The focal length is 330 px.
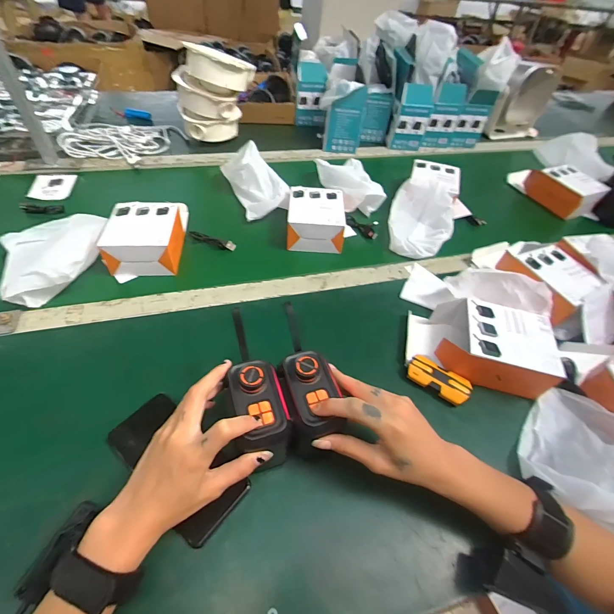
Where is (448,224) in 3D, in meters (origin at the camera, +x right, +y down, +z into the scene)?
(0.267, -0.156, 0.622)

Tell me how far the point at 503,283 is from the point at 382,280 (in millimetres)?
179

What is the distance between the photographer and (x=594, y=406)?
1.310ft

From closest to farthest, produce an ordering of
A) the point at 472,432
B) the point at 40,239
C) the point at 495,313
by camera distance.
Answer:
the point at 472,432 < the point at 495,313 < the point at 40,239

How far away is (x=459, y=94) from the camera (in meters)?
0.857

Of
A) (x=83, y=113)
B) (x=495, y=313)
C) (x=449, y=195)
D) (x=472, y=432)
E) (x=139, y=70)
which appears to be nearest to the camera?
(x=472, y=432)

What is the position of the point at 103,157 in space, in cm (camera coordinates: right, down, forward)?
(-45.6, -33.4, 74.0)

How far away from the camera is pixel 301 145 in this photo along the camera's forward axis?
0.992 m

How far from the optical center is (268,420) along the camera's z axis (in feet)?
0.986

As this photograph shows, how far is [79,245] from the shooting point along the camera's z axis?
1.557ft

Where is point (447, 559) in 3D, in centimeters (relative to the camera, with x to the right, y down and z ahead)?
(13.5, 24.4, 31.8)

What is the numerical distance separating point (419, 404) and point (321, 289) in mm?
225

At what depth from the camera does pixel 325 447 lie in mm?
310

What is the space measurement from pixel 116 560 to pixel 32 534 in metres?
0.138

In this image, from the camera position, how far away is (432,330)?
0.493 metres

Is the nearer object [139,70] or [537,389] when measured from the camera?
[537,389]

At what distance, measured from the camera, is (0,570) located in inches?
11.62

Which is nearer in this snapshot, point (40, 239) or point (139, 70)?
point (40, 239)

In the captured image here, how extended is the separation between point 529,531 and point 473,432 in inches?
5.05

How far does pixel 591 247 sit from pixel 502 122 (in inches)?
26.46

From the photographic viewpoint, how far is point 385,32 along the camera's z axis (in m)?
0.933

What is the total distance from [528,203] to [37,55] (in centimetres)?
195.1

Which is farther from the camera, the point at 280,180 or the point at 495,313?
the point at 280,180
